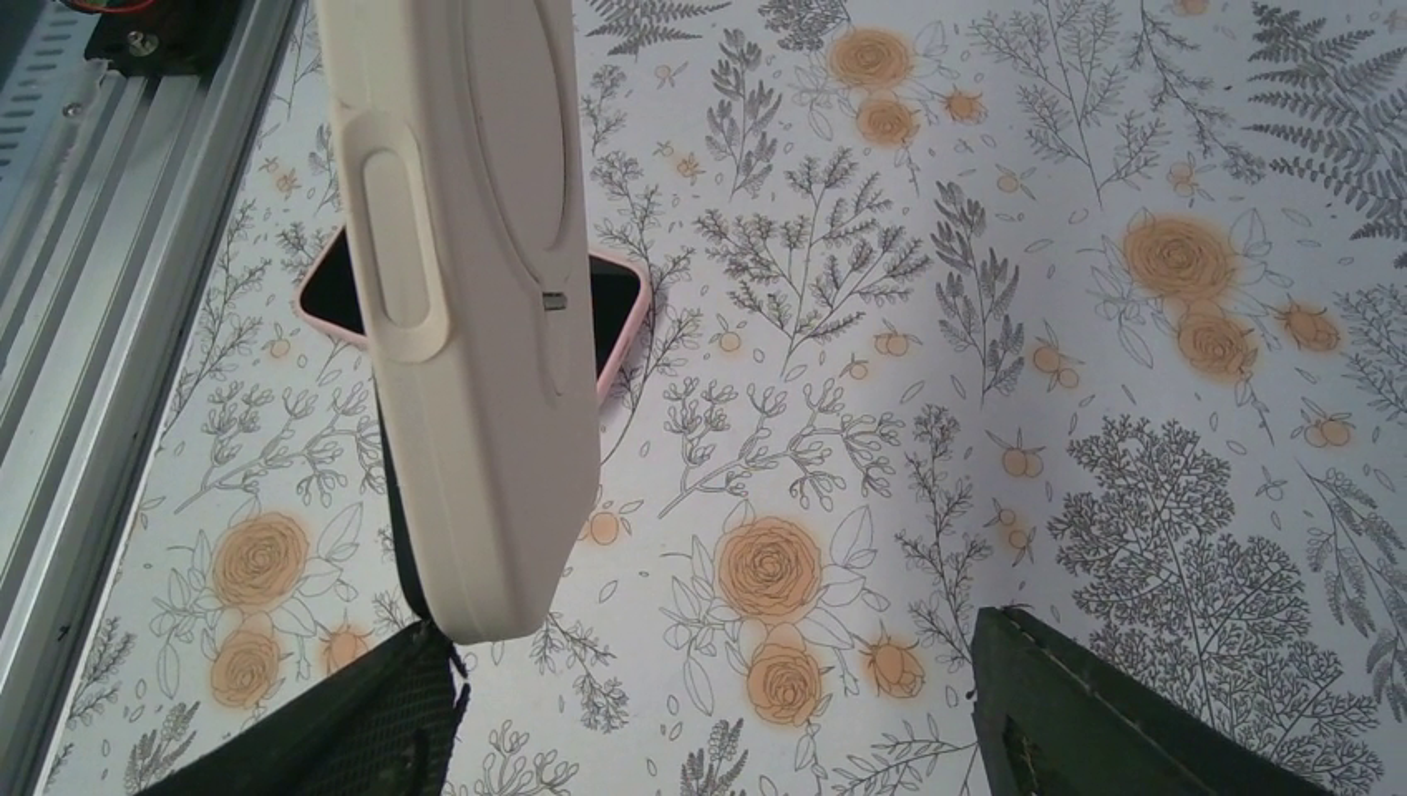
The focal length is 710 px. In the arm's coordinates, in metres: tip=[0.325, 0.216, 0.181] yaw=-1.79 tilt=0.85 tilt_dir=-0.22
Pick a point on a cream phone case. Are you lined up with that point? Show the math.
Cream phone case: pixel (452, 70)
Where the gripper would land, going straight down: (728, 691)
Error right in the picture ≈ -0.030 m
Error up in the picture ≈ 0.060 m
Picture right, in the arm's axes = (cos(yaw), sin(yaw)) = (cos(-1.79), sin(-1.79)) = (-0.217, -0.976)
Picture up, in the arm's axes = (-sin(yaw), cos(yaw)) = (0.976, -0.217)
Move = error right * picture right + error up * picture up = -0.030 * (-0.217, -0.976) + 0.060 * (0.976, -0.217) = (0.065, 0.016) m
Target = tip + move = (0.325, 0.216) + (0.065, 0.016) = (0.390, 0.232) m
Distance to move = sqrt(0.065^2 + 0.016^2) = 0.067 m
Lined up (within 0.02 m)? 0.067 >= 0.02, so no
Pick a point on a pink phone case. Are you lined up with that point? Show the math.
Pink phone case: pixel (319, 324)
Where the gripper would land, going straight down: (728, 691)
Error right in the picture ≈ -0.180 m
Error up in the picture ≈ 0.150 m
Picture right, in the arm's axes = (cos(yaw), sin(yaw)) = (cos(-1.79), sin(-1.79)) = (-0.217, -0.976)
Picture up, in the arm's axes = (-sin(yaw), cos(yaw)) = (0.976, -0.217)
Move = error right * picture right + error up * picture up = -0.180 * (-0.217, -0.976) + 0.150 * (0.976, -0.217) = (0.185, 0.143) m
Target = tip + move = (0.325, 0.216) + (0.185, 0.143) = (0.510, 0.359) m
Distance to move = sqrt(0.185^2 + 0.143^2) = 0.234 m
Lined up (within 0.02 m)? 0.234 >= 0.02, so no
